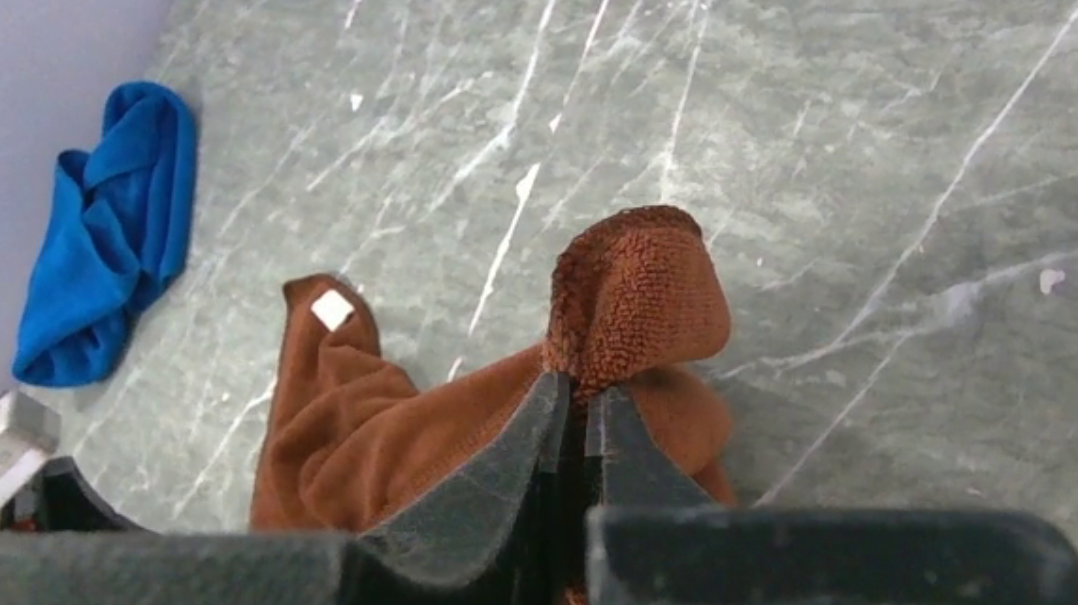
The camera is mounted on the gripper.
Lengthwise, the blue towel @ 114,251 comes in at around 9.6 inches.
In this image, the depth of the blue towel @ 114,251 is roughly 24.1 inches.
